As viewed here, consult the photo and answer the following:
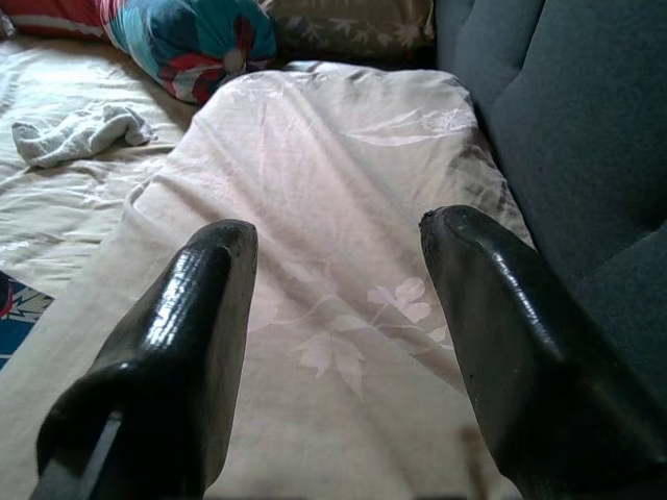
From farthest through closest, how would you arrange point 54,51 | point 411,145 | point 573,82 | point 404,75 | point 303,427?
point 54,51 > point 404,75 > point 411,145 > point 573,82 > point 303,427

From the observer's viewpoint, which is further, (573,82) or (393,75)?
(393,75)

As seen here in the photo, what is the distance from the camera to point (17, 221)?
1.728 ft

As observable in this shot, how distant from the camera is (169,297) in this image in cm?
6.2

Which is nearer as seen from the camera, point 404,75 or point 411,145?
point 411,145

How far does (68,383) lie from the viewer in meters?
0.226

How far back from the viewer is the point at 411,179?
352 millimetres

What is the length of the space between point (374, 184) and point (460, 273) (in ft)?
0.893

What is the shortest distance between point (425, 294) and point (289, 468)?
0.122 metres

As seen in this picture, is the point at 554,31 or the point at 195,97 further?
the point at 195,97

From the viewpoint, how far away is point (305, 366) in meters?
0.222

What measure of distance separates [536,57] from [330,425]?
14.05 inches

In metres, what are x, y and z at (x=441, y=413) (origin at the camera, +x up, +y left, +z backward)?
(-0.078, -0.051, -0.191)

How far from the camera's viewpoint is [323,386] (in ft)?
0.694

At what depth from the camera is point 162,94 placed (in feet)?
2.553

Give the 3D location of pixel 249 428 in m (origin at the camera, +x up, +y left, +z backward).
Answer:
(-0.088, 0.039, -0.199)

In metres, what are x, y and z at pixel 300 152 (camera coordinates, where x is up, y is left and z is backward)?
(0.090, 0.029, -0.409)

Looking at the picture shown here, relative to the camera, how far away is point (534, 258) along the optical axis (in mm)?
69

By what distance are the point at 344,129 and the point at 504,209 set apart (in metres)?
0.193

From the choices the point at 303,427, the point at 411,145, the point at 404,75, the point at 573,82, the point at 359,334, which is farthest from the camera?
the point at 404,75

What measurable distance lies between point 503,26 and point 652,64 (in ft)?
0.857

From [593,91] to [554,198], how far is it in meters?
0.074

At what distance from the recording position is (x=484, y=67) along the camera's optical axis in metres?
0.484
